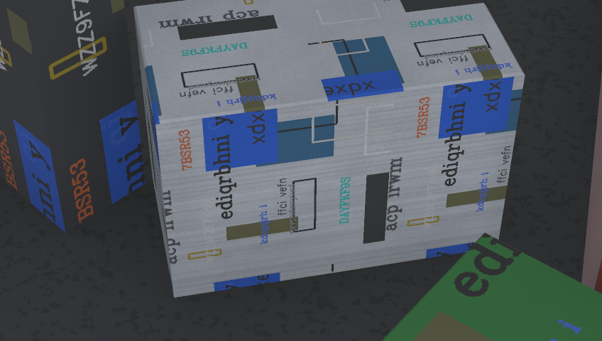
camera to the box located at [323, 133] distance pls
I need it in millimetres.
383 mm
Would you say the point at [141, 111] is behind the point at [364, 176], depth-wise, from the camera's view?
yep
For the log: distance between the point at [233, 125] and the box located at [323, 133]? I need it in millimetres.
30 mm
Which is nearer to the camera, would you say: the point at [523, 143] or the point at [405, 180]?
the point at [405, 180]
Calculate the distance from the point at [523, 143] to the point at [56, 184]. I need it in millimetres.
183 mm
